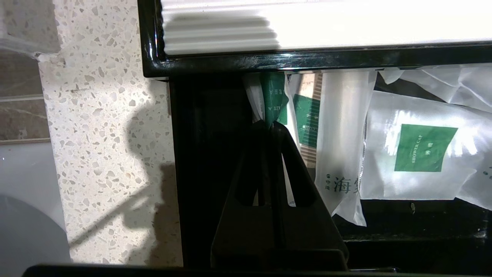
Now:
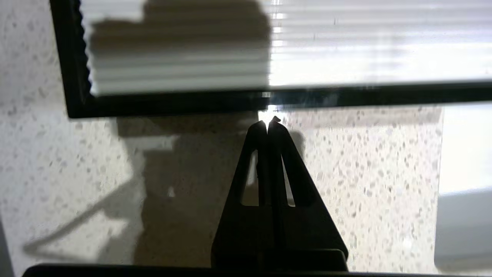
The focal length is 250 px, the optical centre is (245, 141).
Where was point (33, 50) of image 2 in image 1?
[95, 33]
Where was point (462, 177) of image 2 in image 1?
out of view
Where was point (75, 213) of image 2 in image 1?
[125, 187]
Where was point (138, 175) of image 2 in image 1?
hidden
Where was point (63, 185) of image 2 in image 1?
[115, 159]
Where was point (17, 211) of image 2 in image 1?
[74, 183]
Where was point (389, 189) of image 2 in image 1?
hidden
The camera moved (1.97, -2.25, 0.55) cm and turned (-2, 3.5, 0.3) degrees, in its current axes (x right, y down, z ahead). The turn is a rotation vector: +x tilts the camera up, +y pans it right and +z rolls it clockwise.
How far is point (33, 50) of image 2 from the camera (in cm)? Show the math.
In image 1: (95, 33)
Lens distortion: small
Corrected for the turn = (95, 33) rotated by (2, -3.5, -0.3) degrees = (70, 19)
Parallax in x = 70 - 33 = 37 px
Pixels from centre = 70 - 245 = -175 px
Depth = (focal length · move right - pixels from centre · move ahead) / parallax = (250 · 1.97 - (-175) · 0.55) / 37 = (492.5 - (-96.25)) / 37 = 588.75 / 37 = 15.9 cm
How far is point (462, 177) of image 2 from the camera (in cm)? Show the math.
In image 1: out of view, so can't triangulate
Depth by eye ≈ 18.9 cm
